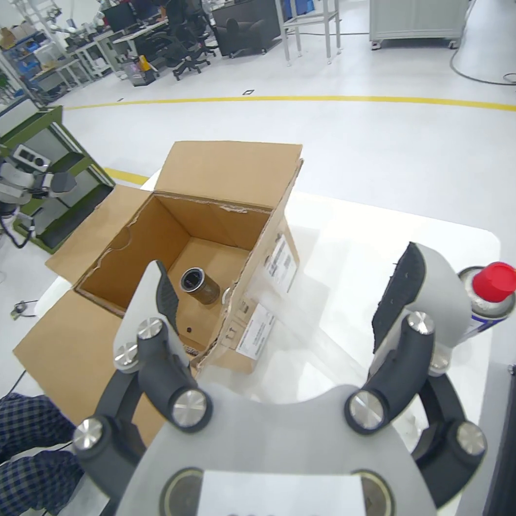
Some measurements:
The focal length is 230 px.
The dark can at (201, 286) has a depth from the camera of 42.6 centimeters.
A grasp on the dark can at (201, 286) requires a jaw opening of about 4.7 centimeters.
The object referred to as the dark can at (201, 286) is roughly 8.2 centimeters long.
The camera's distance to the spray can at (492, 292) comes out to 21.5 centimeters.
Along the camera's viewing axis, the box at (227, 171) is 41.5 centimeters out.
